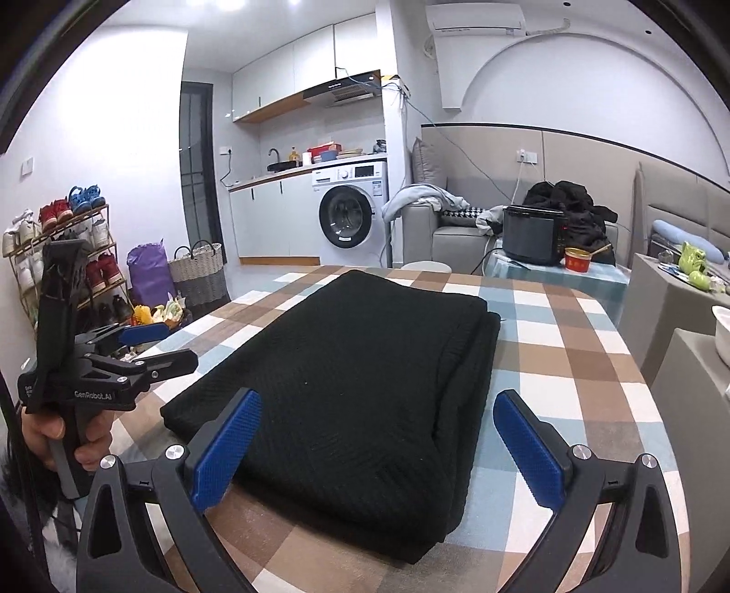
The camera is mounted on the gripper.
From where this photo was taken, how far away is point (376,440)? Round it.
approximately 18 cm

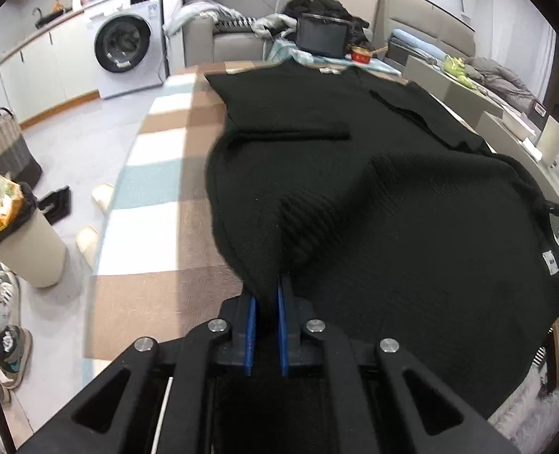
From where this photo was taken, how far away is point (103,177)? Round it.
approximately 91 cm

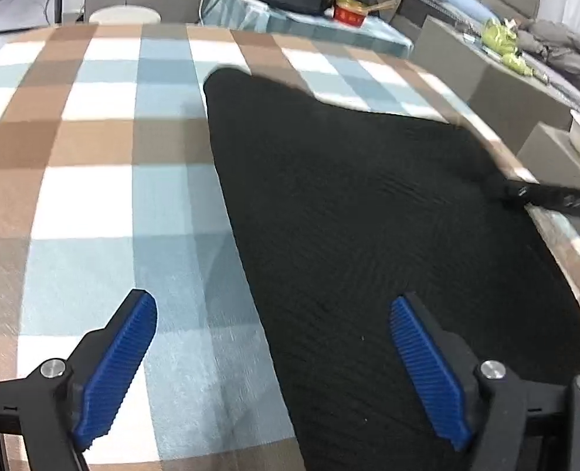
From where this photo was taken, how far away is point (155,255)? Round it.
approximately 20 cm

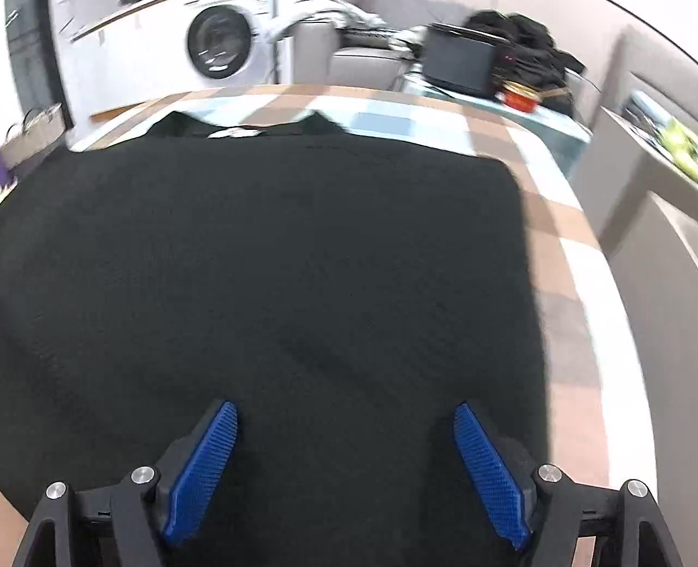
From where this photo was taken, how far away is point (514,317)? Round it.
approximately 15 cm

